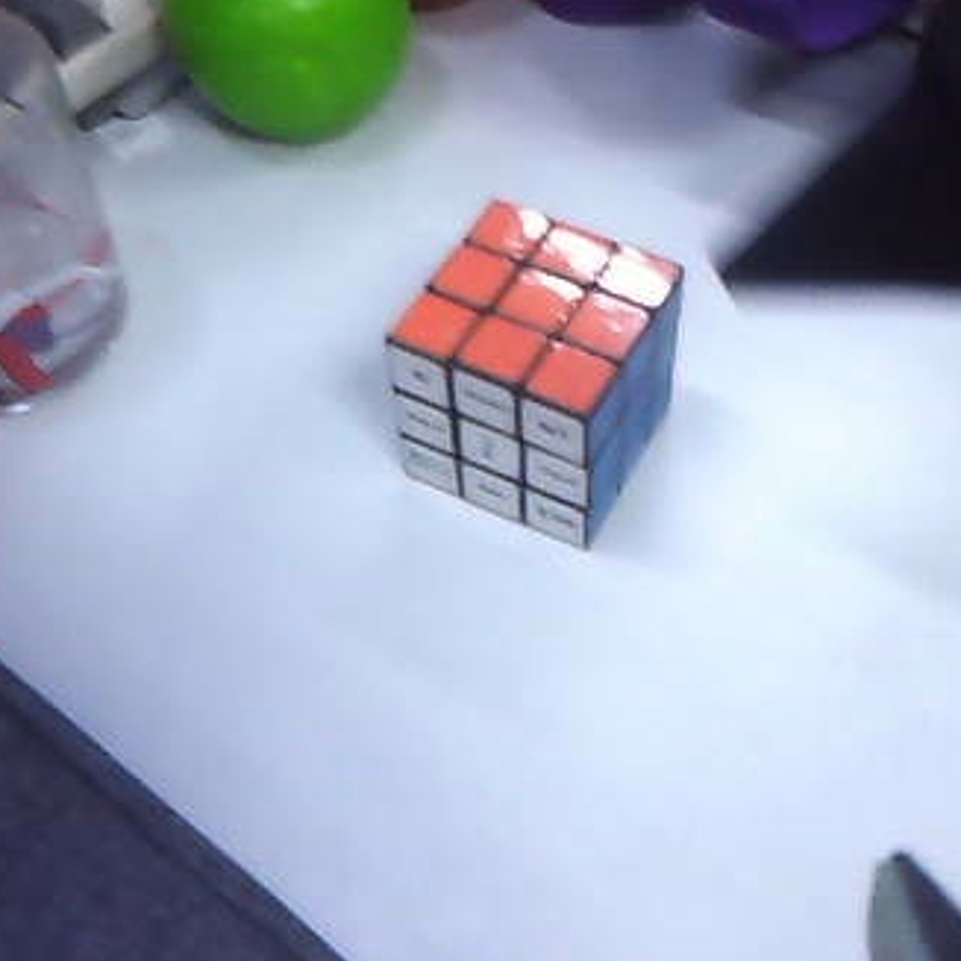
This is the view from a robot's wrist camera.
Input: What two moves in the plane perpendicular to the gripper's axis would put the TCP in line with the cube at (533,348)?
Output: Move the gripper 3 mm right and 82 mm down.
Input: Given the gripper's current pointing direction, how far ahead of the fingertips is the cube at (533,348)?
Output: Roughly 221 mm ahead of the tips.
